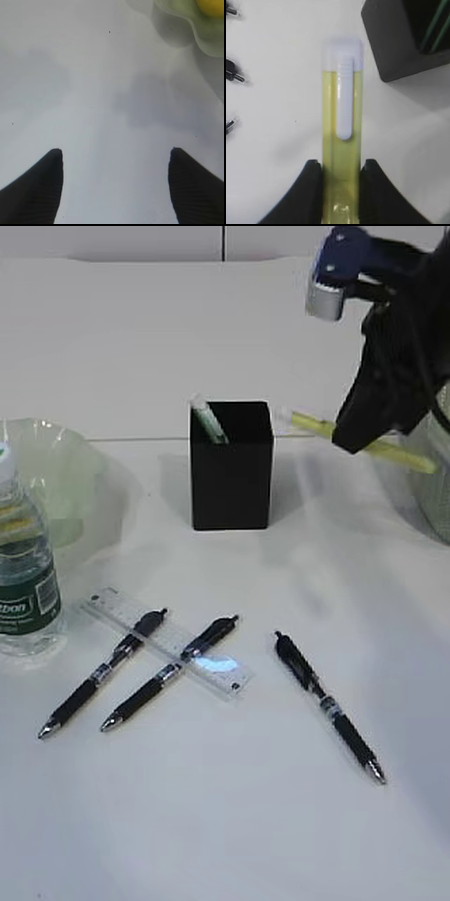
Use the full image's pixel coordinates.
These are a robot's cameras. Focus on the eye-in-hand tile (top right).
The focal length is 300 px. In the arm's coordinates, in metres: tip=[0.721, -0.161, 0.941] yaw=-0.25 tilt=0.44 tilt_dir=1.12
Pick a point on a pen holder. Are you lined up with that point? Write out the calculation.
Pen holder: at (402, 39)
Spot straight below the gripper: (339, 169)
Error right in the picture: about 0.050 m
Error up in the picture: about 0.070 m
Picture right, in the arm's axes = (cos(yaw), sin(yaw)) = (cos(-0.25), sin(-0.25)) = (0.969, -0.247)
Picture up, in the arm's axes = (-sin(yaw), cos(yaw)) = (0.247, 0.969)
Move = error right * picture right + error up * picture up = 0.050 * (0.969, -0.247) + 0.070 * (0.247, 0.969) = (0.066, 0.055) m
Target = tip + move = (0.721, -0.161) + (0.066, 0.055) = (0.787, -0.106) m
Distance to move = sqrt(0.066^2 + 0.055^2) = 0.086 m
Lined up (within 0.02 m)? 0.086 >= 0.02, so no
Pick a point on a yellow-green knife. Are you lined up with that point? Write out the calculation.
Yellow-green knife: at (341, 112)
Spot straight below the gripper: (339, 169)
Error right in the picture: about -0.001 m
Error up in the picture: about 0.024 m
Picture right, in the arm's axes = (cos(yaw), sin(yaw)) = (cos(-0.25), sin(-0.25)) = (0.969, -0.247)
Picture up, in the arm's axes = (-sin(yaw), cos(yaw)) = (0.247, 0.969)
Move = error right * picture right + error up * picture up = -0.001 * (0.969, -0.247) + 0.024 * (0.247, 0.969) = (0.005, 0.024) m
Target = tip + move = (0.721, -0.161) + (0.005, 0.024) = (0.726, -0.137) m
Distance to move = sqrt(0.005^2 + 0.024^2) = 0.025 m
Lined up (within 0.02 m)? 0.025 >= 0.02, so no
